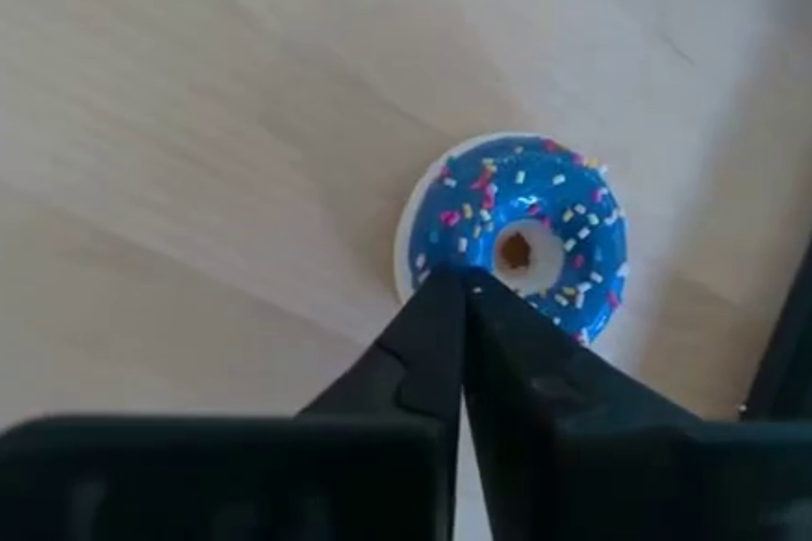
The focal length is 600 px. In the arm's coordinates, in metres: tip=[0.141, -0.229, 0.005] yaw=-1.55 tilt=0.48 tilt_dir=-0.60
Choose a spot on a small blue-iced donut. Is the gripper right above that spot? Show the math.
Small blue-iced donut: at (510, 213)
Where the gripper would land: (423, 294)
Error right in the picture ≈ 0.010 m
Error up in the picture ≈ 0.018 m
Picture right, in the arm's axes = (cos(yaw), sin(yaw)) = (cos(-1.55), sin(-1.55)) = (0.021, -1.000)
Picture up, in the arm's axes = (-sin(yaw), cos(yaw)) = (1.000, 0.021)
Move = error right * picture right + error up * picture up = 0.010 * (0.021, -1.000) + 0.018 * (1.000, 0.021) = (0.018, -0.010) m
Target = tip + move = (0.141, -0.229) + (0.018, -0.010) = (0.159, -0.239) m
Distance to move = sqrt(0.018^2 + (-0.010)^2) = 0.021 m
Lined up (within 0.02 m)? 0.021 >= 0.02, so no
